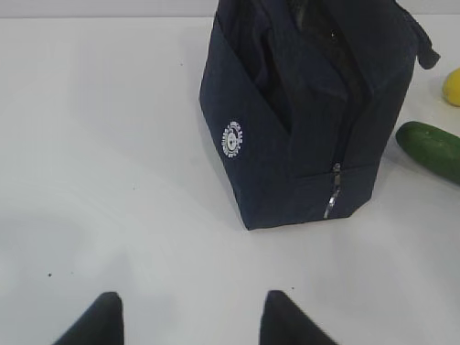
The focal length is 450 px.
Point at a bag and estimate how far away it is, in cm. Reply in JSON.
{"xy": [306, 80], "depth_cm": 31.1}
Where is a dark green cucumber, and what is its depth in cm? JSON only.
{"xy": [449, 156], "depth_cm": 43.1}
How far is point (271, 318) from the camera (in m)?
0.103
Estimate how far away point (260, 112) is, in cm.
36.0
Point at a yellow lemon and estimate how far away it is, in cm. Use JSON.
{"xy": [459, 91], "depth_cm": 50.4}
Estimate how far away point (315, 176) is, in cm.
35.9
